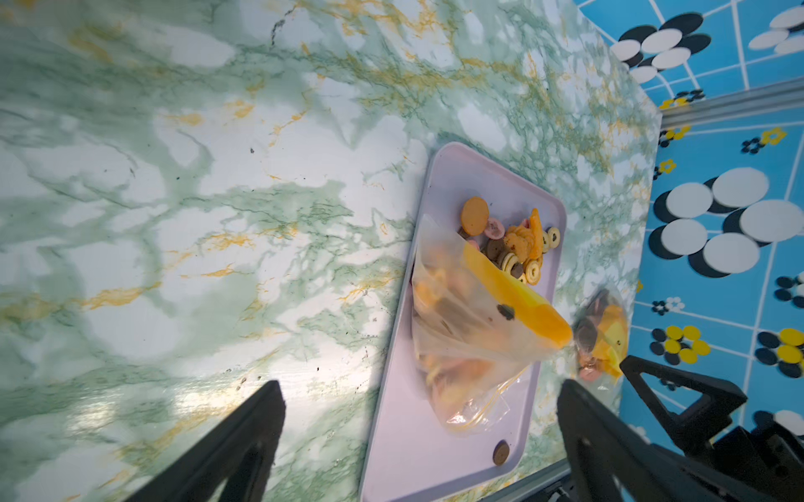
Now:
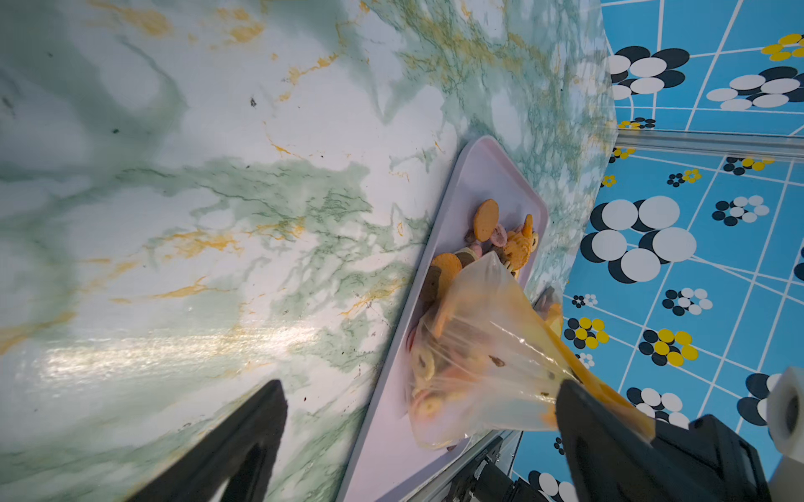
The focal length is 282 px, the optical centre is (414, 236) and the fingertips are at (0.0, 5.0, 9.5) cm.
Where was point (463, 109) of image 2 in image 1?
[427, 126]
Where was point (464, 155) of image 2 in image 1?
[432, 162]
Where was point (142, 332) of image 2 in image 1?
[197, 298]
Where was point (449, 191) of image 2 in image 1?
[424, 194]
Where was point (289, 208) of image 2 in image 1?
[284, 216]
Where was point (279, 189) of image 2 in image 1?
[275, 203]
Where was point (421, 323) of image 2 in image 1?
[413, 309]
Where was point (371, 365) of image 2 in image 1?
[377, 349]
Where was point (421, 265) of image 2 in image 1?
[409, 259]
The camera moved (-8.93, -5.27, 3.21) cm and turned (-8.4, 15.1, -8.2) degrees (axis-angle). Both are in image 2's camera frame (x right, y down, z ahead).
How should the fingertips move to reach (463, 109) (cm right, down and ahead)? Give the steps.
In image 1: (427, 126)
Lens distortion: small
With the camera's turn undone = (427, 126) rotated by (8.4, -15.1, 8.2) degrees = (370, 71)
Disparity in x = 370 - 463 = -93 px
Pixels from centre = 370 - 414 = -44 px
Depth = (focal length * move right - pixels from centre * move ahead) / disparity = (282 * (-8.93) - (-44) * 3.21) / (-93) = (-2518.26 - (-141.24)) / (-93) = -2377.02 / (-93) = 25.6 cm
Right of the camera ≈ 4.4 cm
Down from the camera ≈ -10.8 cm
From the fingertips = (right, down, depth) - fingertips = (4.4, -10.8, 25.6) - (0.0, 5.0, 9.5) = (4.4, -15.8, 16.1) cm
Between the fingers? no
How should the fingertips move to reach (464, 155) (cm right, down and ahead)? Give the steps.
In image 1: (432, 162)
Lens distortion: small
With the camera's turn undone = (432, 162) rotated by (8.4, -15.1, 8.2) degrees = (370, 112)
Disparity in x = 370 - 464 = -94 px
Pixels from centre = 370 - 414 = -44 px
Depth = (focal length * move right - pixels from centre * move ahead) / disparity = (282 * (-8.93) - (-44) * 3.21) / (-94) = (-2518.26 - (-141.24)) / (-94) = -2377.02 / (-94) = 25.3 cm
Right of the camera ≈ 4.4 cm
Down from the camera ≈ -6.7 cm
From the fingertips = (right, down, depth) - fingertips = (4.4, -6.7, 25.3) - (0.0, 5.0, 9.5) = (4.4, -11.7, 15.8) cm
Between the fingers? no
